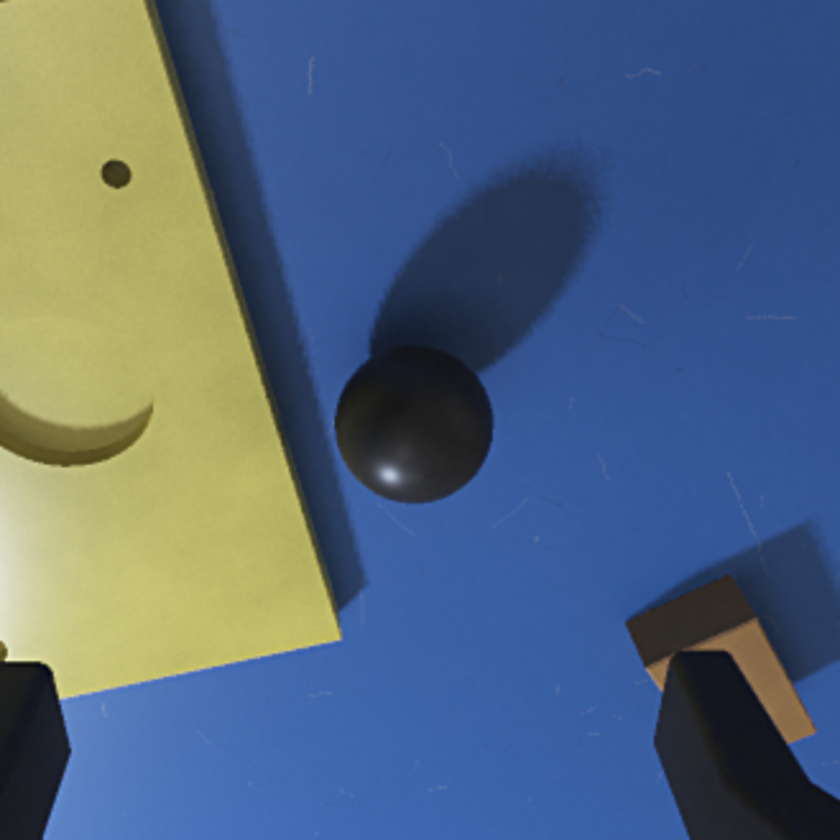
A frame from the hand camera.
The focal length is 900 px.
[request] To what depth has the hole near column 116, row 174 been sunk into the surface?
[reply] 0.8 cm
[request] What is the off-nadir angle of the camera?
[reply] 39°
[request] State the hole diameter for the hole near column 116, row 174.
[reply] 0.6 cm
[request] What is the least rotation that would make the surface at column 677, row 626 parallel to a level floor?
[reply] 90°
